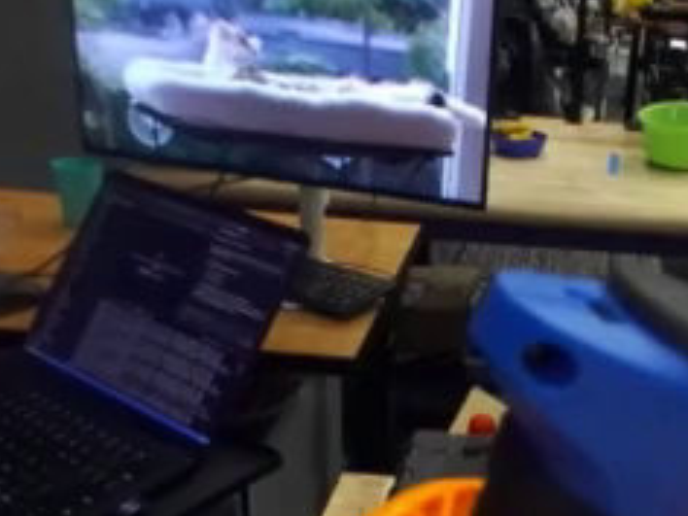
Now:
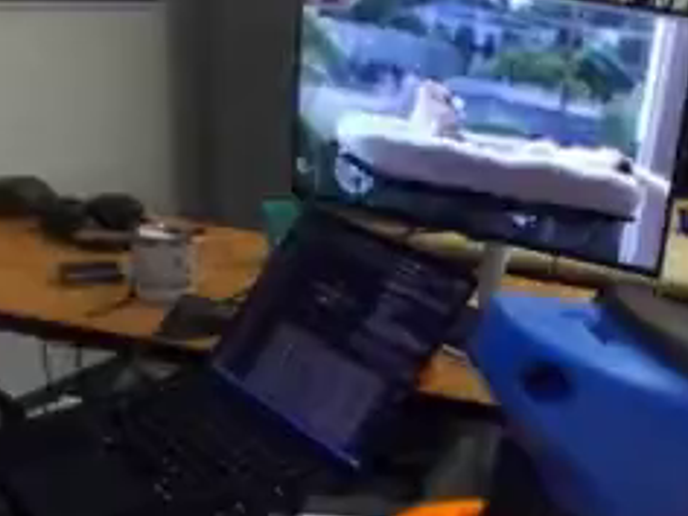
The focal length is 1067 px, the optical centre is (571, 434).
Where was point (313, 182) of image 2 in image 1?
[105, 136]
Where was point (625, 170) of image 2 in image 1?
[439, 103]
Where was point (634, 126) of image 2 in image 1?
[442, 56]
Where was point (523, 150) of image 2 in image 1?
[330, 89]
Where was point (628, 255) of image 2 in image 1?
[451, 189]
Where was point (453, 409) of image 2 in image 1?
[290, 364]
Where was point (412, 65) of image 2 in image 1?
[199, 5]
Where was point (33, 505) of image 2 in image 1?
out of view
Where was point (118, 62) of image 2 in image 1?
out of view
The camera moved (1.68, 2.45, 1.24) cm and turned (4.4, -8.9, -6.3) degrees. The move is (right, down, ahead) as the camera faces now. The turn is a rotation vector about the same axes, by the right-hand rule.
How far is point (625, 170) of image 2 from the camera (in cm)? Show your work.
In image 1: (439, 103)
Lens distortion: small
Without the rotation = (439, 103) rotated by (-4.4, 8.9, 6.3) degrees = (638, 189)
Disparity in y = 189 - 170 = 19 px
Pixels from centre = 189 - 434 = -245 px
Depth = (focal length * move down - pixels from centre * move ahead) / disparity = (1067 * 2.45 - (-245) * 1.24) / 19 = (2614.15 - (-303.8)) / 19 = 2917.95 / 19 = 153.6 cm
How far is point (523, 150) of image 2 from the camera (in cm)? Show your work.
In image 1: (330, 89)
Lens distortion: small
Without the rotation = (330, 89) rotated by (-4.4, 8.9, 6.3) degrees = (536, 169)
Disparity in y = 169 - 150 = 19 px
Pixels from centre = 169 - 434 = -265 px
Depth = (focal length * move down - pixels from centre * move ahead) / disparity = (1067 * 2.45 - (-265) * 1.24) / 19 = (2614.15 - (-328.6)) / 19 = 2942.75 / 19 = 154.9 cm
